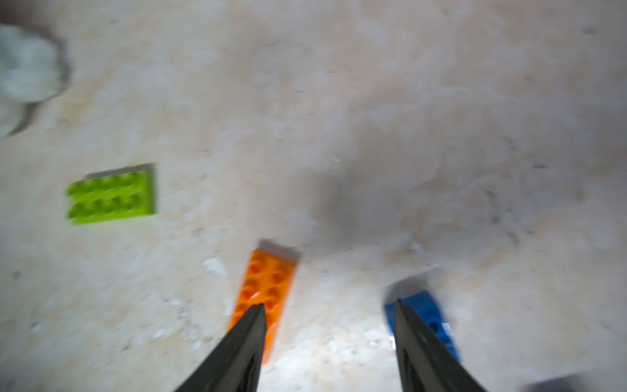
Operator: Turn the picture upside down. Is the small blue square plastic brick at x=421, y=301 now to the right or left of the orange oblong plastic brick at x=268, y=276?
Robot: Left
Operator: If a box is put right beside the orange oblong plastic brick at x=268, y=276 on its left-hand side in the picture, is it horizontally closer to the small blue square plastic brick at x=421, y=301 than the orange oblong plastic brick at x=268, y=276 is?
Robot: No
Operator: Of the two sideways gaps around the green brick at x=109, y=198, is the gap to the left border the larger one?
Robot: No
